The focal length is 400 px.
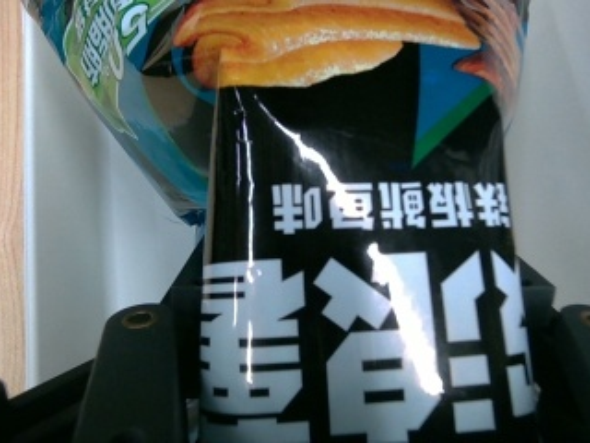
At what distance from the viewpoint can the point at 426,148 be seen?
0.07 metres

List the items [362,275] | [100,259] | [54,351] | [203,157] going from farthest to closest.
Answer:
1. [100,259]
2. [54,351]
3. [203,157]
4. [362,275]

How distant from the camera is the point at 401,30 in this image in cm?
6.7

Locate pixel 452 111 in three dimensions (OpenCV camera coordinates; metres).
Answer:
(0.026, -0.018, 0.066)

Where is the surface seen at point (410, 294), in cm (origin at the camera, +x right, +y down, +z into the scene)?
(1.8, 1.1, 6.2)

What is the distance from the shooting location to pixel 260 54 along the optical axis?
0.219 feet

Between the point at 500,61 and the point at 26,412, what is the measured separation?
3.94 inches

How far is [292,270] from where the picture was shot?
0.206 feet

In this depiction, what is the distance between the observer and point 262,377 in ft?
0.20

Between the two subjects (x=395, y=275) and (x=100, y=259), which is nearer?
(x=395, y=275)

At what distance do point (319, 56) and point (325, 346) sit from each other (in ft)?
0.15

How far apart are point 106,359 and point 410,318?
1.88 inches

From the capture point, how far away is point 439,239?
0.06 metres

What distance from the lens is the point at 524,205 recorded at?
0.584 feet

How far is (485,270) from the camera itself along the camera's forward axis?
6.3 centimetres

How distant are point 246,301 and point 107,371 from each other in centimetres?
2.3

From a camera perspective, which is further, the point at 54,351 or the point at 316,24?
the point at 54,351

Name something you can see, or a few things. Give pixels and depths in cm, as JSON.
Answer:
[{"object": "glossy blue-and-black foil snack bag", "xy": [351, 277], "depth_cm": 6.2}]
